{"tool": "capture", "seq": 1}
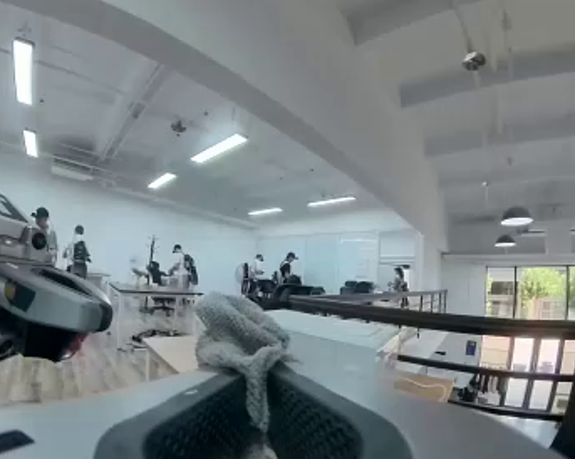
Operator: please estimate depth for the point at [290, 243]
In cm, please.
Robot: 613cm
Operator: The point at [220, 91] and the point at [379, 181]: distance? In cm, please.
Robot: 192cm
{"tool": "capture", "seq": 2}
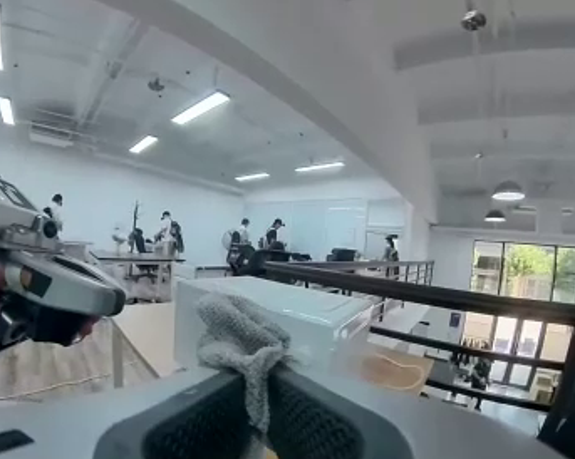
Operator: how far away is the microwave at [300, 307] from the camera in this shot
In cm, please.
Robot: 53cm
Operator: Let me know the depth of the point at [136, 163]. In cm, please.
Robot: 530cm
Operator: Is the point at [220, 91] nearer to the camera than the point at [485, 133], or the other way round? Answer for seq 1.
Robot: the point at [220, 91]
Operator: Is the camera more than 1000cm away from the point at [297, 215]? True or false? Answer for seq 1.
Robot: false
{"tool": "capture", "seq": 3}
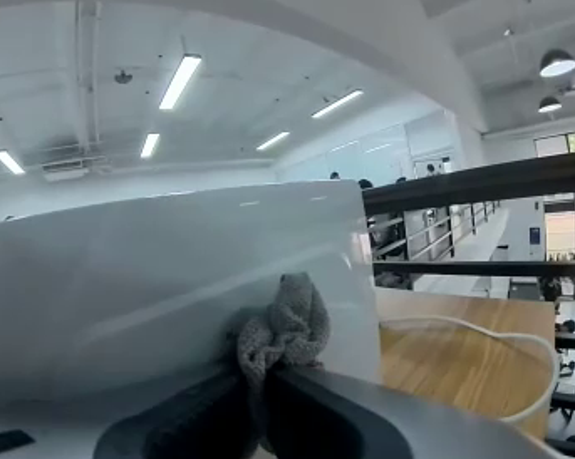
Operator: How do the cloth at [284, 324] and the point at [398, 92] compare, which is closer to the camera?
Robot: the cloth at [284, 324]
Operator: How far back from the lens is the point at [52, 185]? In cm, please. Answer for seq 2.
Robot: 411cm
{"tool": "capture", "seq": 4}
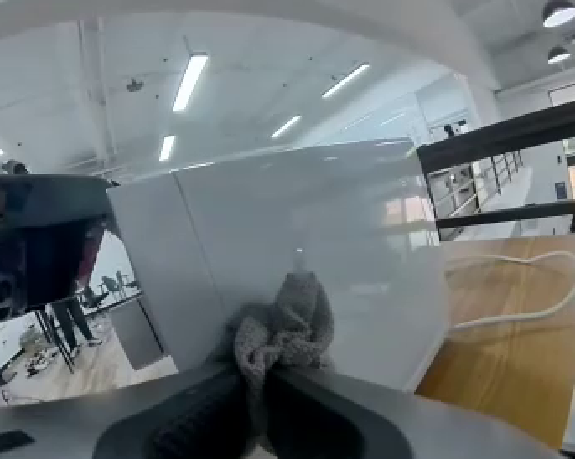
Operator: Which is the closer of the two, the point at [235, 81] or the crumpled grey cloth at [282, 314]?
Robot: the crumpled grey cloth at [282, 314]
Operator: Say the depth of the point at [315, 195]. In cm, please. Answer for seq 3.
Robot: 16cm
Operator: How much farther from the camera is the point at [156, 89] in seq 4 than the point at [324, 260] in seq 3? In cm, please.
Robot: 352cm
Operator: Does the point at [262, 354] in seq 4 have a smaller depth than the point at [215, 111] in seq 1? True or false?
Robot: true
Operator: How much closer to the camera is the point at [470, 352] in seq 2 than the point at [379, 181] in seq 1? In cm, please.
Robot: 179cm
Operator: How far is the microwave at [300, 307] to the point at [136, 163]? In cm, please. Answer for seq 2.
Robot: 620cm
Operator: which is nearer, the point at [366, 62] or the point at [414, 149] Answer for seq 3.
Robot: the point at [366, 62]
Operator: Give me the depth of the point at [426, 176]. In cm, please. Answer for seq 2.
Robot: 510cm
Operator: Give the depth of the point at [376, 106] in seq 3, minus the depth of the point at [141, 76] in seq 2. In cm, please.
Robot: 173cm
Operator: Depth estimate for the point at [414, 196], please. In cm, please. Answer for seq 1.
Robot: 382cm
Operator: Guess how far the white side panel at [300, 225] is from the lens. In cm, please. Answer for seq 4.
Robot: 14cm
